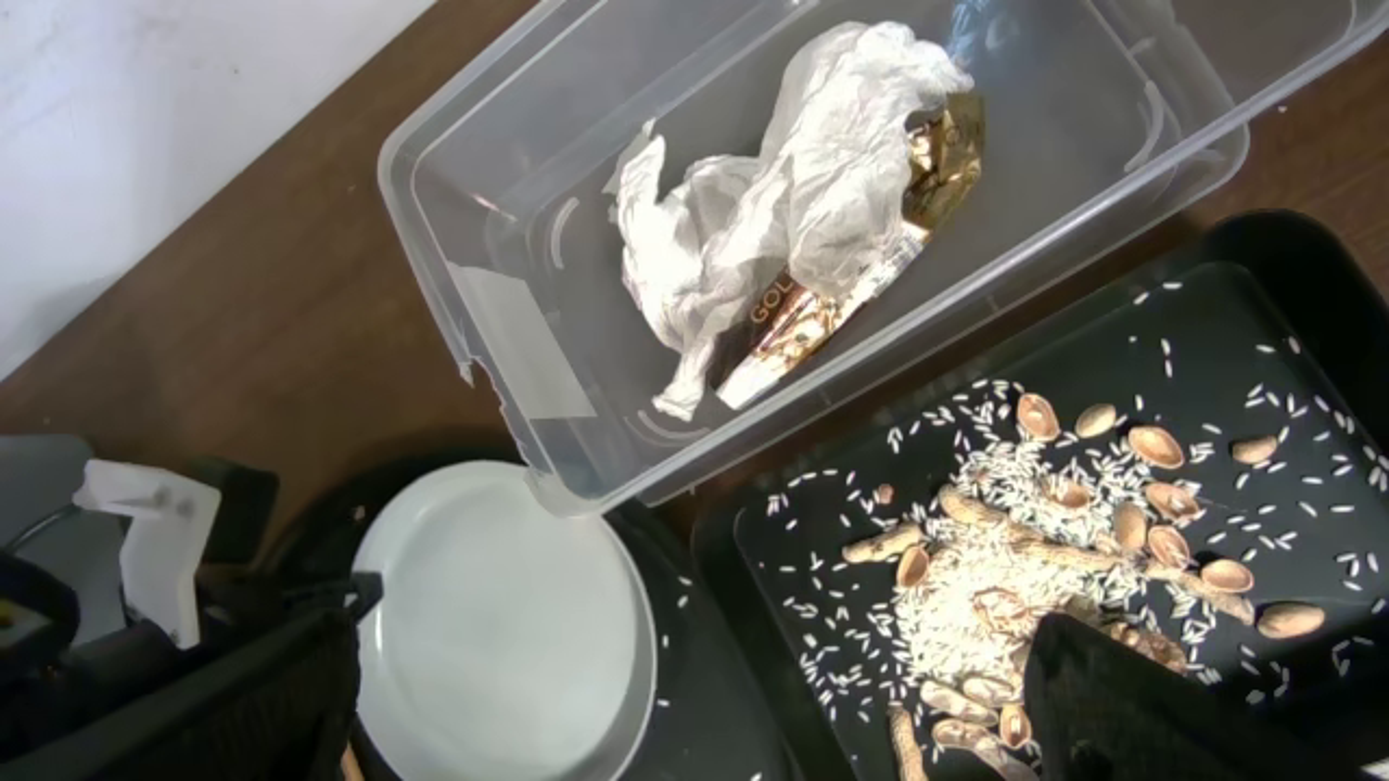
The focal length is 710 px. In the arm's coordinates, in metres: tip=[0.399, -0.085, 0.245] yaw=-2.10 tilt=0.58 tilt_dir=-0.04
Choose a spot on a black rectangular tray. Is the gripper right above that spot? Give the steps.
Black rectangular tray: pixel (1266, 285)
Spot straight below the gripper: (846, 504)
Error right in the picture ≈ 0.169 m
Error up in the picture ≈ 0.093 m
Picture right, in the arm's axes = (cos(yaw), sin(yaw)) = (cos(-2.10), sin(-2.10)) = (-0.505, -0.863)
Picture up, in the arm's axes = (-sin(yaw), cos(yaw)) = (0.863, -0.505)
Move = error right · picture right + error up · picture up = 0.169 · (-0.505, -0.863) + 0.093 · (0.863, -0.505) = (-0.005, -0.193) m
Target = tip + move = (0.399, -0.085) + (-0.005, -0.193) = (0.394, -0.278) m
Distance to move = √((-0.005)² + (-0.193)²) = 0.193 m
Lined up (within 0.02 m)? 0.193 ≥ 0.02, so no
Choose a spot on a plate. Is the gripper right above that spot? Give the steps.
Plate: pixel (508, 638)
Spot straight below the gripper: (846, 504)
Error right in the picture ≈ -0.180 m
Error up in the picture ≈ -0.078 m
Picture right, in the arm's axes = (cos(yaw), sin(yaw)) = (cos(-2.10), sin(-2.10)) = (-0.505, -0.863)
Picture up, in the arm's axes = (-sin(yaw), cos(yaw)) = (0.863, -0.505)
Move = error right · picture right + error up · picture up = -0.180 · (-0.505, -0.863) + (-0.078) · (0.863, -0.505) = (0.024, 0.195) m
Target = tip + move = (0.399, -0.085) + (0.024, 0.195) = (0.423, 0.110) m
Distance to move = √(0.024² + 0.195²) = 0.196 m
Lined up (within 0.02 m)? 0.196 ≥ 0.02, so no
